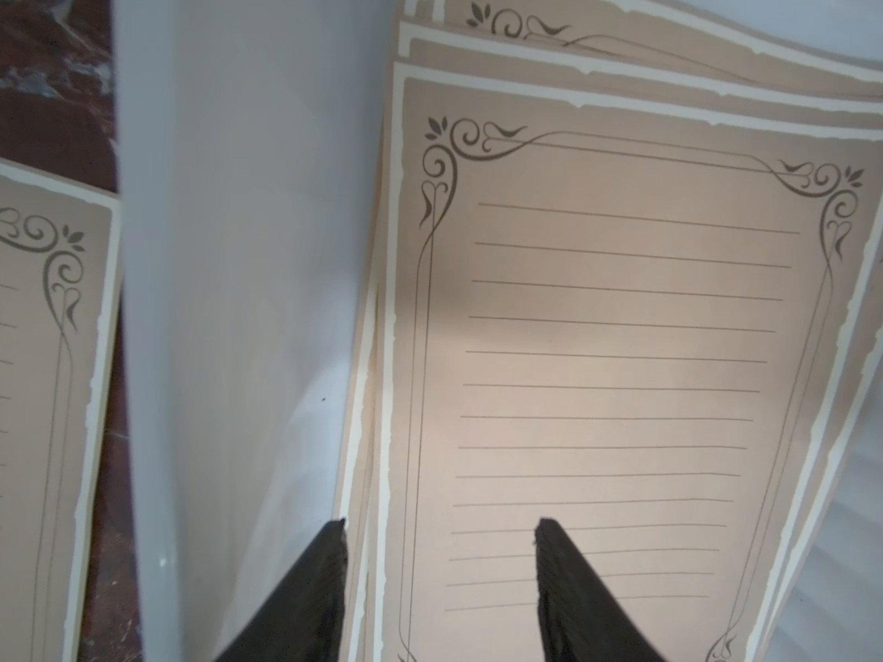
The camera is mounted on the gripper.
how far is the tan stationery paper at (19, 233) in front of gripper along the direction its pointing
Tell me briefly. Answer: 52 mm in the pointing direction.
Would a move to the left bring the gripper in line with the tan stationery paper at (19, 233)? Write 1 for yes and 0 for no. Answer: 1
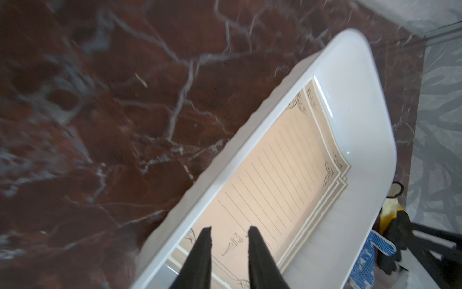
how far is the tan stationery paper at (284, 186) in front of gripper along the direction its pointing
Tell me briefly. Answer: 129 mm in the pointing direction.
Would a move to the left bring the gripper in line with the tan stationery paper? Write 1 for yes and 0 for no. Answer: 0
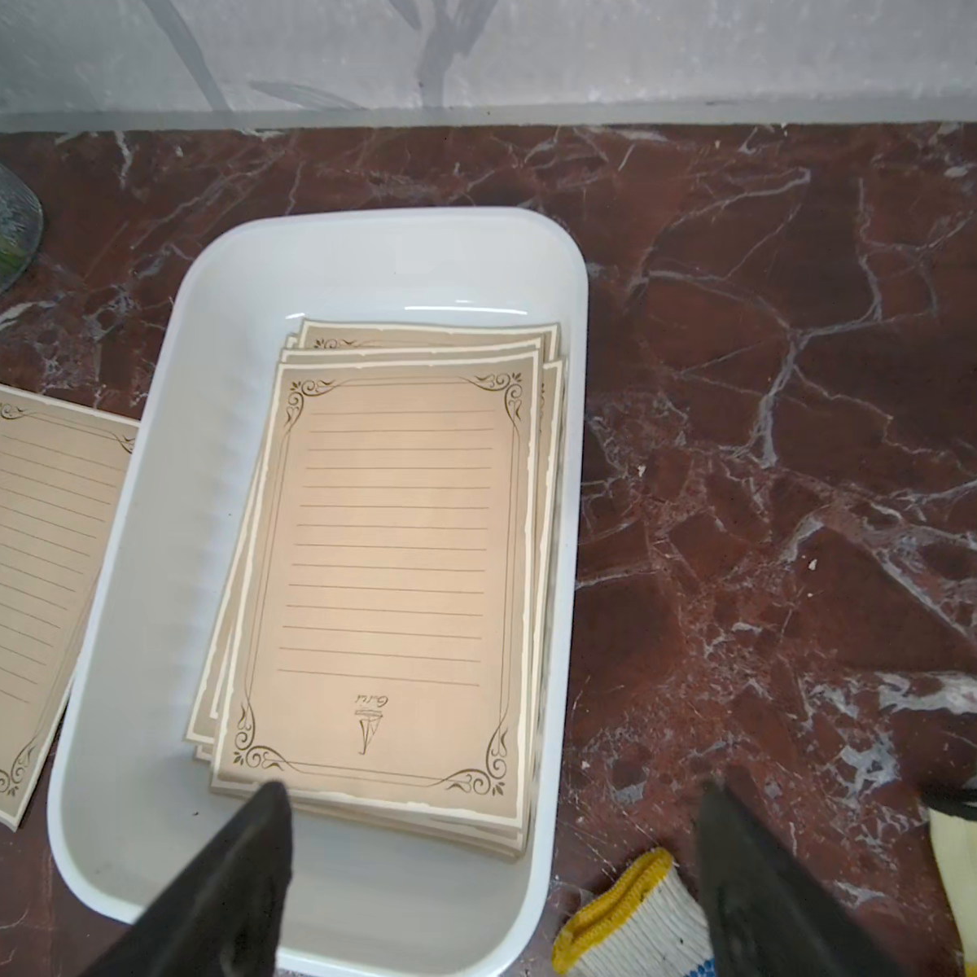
how far is the white storage box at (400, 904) in front of gripper along the direction its pointing
Tell me briefly. Answer: 90 mm in the pointing direction.
Would a move to the left bring the gripper in line with the white storage box? Write 1 for yes and 0 for no. Answer: 1
